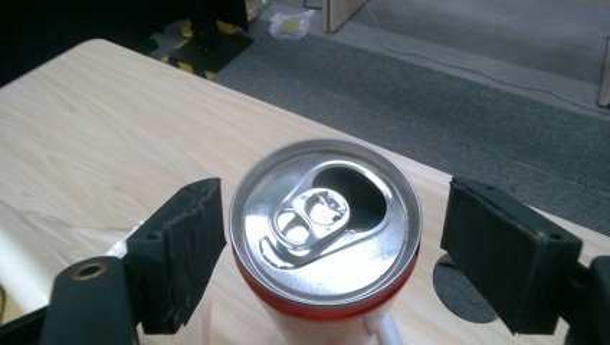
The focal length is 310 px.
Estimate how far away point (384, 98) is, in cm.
126.4
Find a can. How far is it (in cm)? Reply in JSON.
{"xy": [324, 219], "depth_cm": 8.9}
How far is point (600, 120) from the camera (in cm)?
113.5
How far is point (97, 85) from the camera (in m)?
0.377
